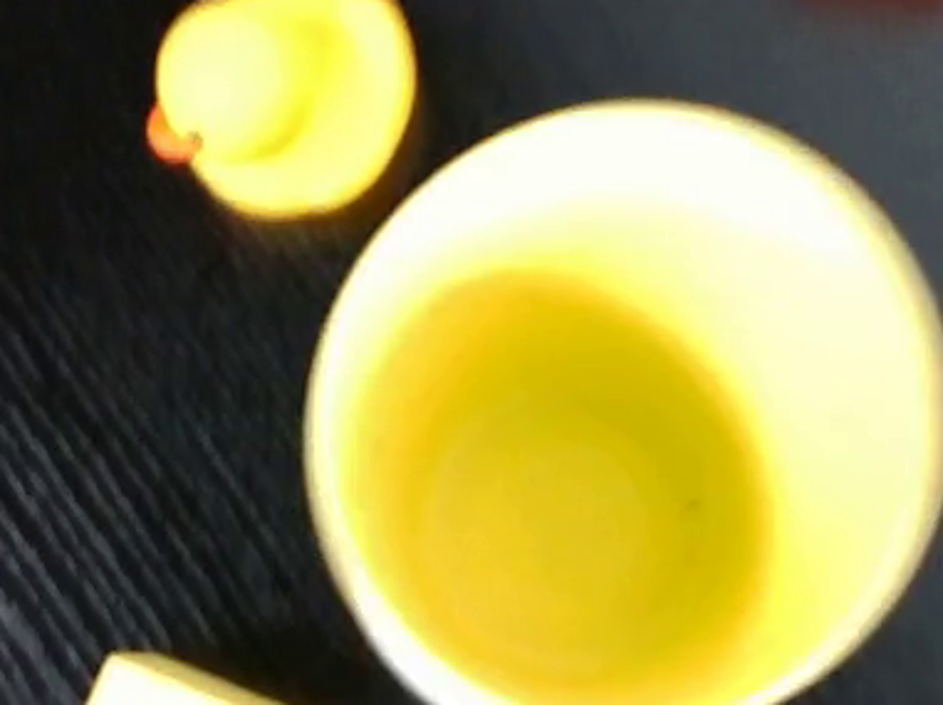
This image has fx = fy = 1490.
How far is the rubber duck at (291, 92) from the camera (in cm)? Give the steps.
Actual size ≈ 5.4 cm
Endpoints: (157, 74), (412, 109)
Size in the image = √((412 − 157)² + (109 − 74)²) = 257 px
Depth = focal length × actual size / size in the image = 1490 × 5.4 / 257 = 31.3 cm
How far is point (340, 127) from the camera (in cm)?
30.4
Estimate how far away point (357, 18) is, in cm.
30.4
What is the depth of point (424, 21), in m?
0.325
